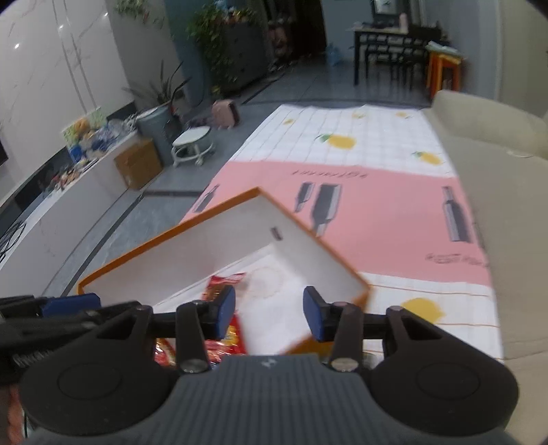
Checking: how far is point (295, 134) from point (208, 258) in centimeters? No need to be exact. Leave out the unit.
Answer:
53
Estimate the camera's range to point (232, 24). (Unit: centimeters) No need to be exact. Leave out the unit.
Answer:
234
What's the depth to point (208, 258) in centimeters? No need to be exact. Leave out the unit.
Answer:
38
